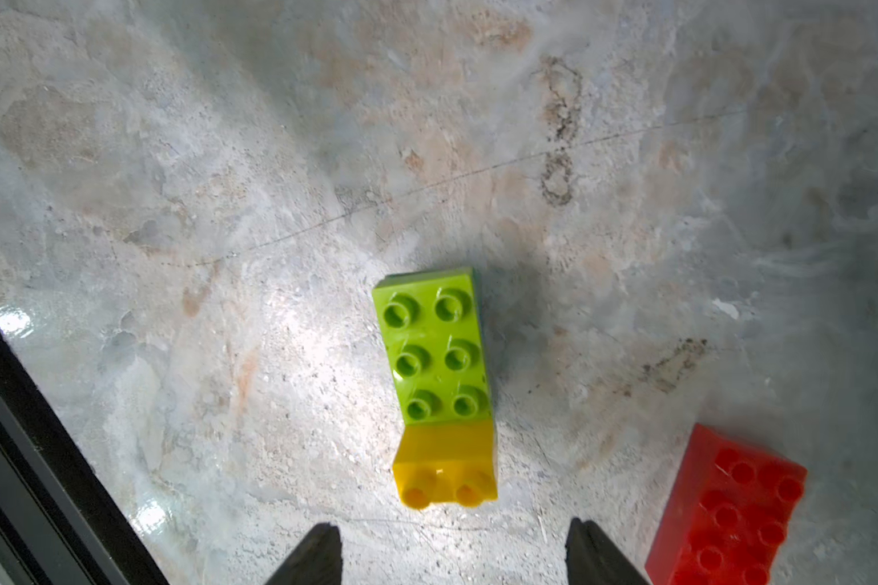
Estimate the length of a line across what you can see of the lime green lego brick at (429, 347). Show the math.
True size ~ 3.0 cm
Edge pixels: (387, 354), (481, 340)
Size in the image = sqrt((481 - 387)**2 + (354 - 340)**2) = 95 px
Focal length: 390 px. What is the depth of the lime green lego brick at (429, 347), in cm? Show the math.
Depth = focal length * true size / size in the image = 390 * 3.0 / 95 = 12.3 cm
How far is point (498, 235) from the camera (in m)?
0.161
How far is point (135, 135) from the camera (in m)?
0.172
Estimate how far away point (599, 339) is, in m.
0.161
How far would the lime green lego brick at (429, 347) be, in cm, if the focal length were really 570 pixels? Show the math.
Depth = focal length * true size / size in the image = 570 * 3.0 / 95 = 18.0 cm
